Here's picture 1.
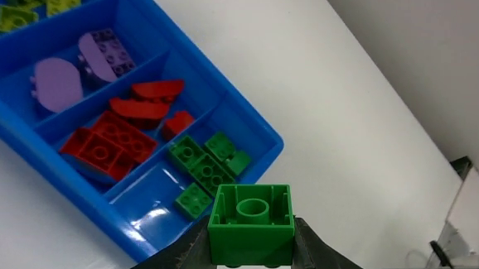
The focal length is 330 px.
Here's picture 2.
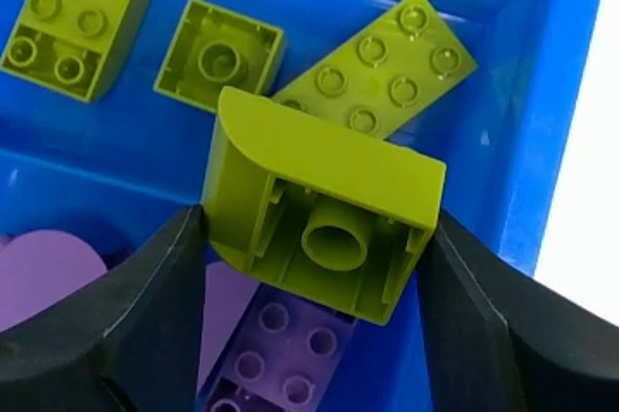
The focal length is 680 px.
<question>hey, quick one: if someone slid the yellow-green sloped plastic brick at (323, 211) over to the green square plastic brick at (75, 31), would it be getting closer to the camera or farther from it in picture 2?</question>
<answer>farther</answer>
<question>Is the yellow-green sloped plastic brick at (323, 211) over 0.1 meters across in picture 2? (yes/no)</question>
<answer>no</answer>
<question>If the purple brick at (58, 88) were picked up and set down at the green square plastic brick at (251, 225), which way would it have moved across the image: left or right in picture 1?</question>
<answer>right</answer>
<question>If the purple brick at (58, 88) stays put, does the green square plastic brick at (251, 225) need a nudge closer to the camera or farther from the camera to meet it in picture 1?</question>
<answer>farther</answer>
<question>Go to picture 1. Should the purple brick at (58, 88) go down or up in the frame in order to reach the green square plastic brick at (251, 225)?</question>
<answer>down</answer>
